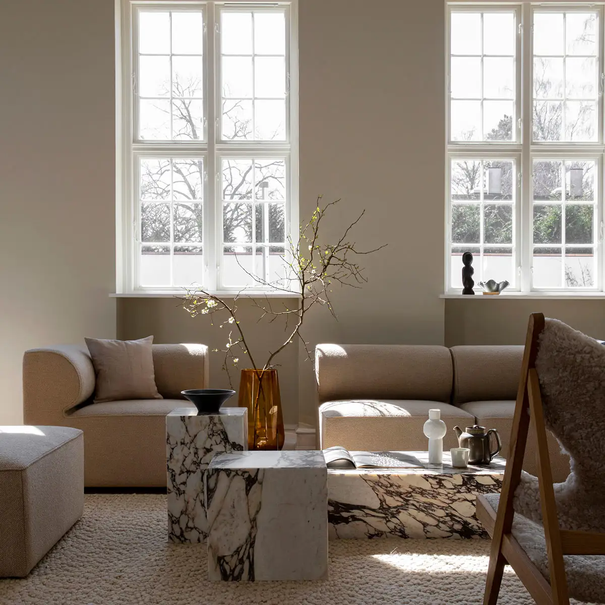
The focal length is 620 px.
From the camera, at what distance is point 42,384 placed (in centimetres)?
356

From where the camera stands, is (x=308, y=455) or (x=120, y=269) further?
(x=120, y=269)

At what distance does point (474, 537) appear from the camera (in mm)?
2812

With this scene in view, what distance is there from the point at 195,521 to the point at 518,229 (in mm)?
3537

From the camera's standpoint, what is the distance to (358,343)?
473cm

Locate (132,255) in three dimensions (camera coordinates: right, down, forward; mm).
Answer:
(-1359, -372, 4973)

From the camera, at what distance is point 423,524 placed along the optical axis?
2809 mm

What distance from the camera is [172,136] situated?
16.4ft

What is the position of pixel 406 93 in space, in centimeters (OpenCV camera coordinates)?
(79, -158, 472)

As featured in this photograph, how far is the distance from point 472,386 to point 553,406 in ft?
8.87

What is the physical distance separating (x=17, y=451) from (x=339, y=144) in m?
3.19

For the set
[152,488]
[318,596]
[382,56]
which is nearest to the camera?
[318,596]

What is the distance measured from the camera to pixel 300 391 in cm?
470

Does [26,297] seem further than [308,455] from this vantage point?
Yes

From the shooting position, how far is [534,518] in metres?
1.54

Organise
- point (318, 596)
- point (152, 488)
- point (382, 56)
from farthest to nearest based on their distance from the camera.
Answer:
point (382, 56)
point (152, 488)
point (318, 596)

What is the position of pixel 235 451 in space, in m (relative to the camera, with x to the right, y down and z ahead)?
(-0.29, 0.64, 2.68)

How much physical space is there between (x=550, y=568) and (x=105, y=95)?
178 inches

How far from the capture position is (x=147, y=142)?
16.3 ft

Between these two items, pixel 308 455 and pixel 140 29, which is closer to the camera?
pixel 308 455

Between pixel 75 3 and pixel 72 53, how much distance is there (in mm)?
378

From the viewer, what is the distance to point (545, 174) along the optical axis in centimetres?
505

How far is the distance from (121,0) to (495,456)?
14.2 feet
